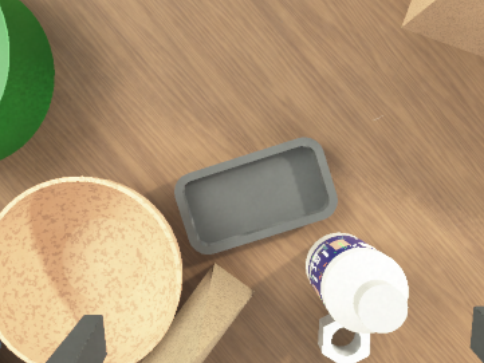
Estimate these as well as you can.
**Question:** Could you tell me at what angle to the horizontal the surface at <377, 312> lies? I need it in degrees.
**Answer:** 0 degrees.

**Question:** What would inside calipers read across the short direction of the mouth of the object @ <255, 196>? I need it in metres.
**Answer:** 0.056 m.

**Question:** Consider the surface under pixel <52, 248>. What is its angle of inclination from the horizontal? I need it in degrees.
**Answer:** 37 degrees.

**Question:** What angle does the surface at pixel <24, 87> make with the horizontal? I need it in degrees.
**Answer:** 90 degrees.

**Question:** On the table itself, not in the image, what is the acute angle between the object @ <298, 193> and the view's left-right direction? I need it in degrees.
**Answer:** 18 degrees.

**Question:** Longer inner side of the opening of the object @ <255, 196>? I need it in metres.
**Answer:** 0.113 m.

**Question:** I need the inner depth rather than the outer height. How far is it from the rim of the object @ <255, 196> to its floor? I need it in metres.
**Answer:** 0.015 m.

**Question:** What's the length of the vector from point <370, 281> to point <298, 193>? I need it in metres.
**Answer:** 0.118 m.

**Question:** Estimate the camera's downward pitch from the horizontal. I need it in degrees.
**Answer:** 87 degrees.

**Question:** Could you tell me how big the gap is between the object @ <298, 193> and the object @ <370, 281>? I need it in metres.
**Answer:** 0.017 m.

